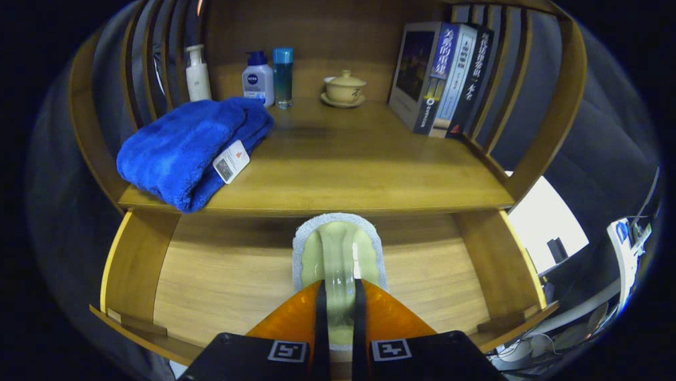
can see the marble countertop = nope
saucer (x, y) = (344,105)
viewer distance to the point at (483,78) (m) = 0.260
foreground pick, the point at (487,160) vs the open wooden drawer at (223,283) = open wooden drawer at (223,283)
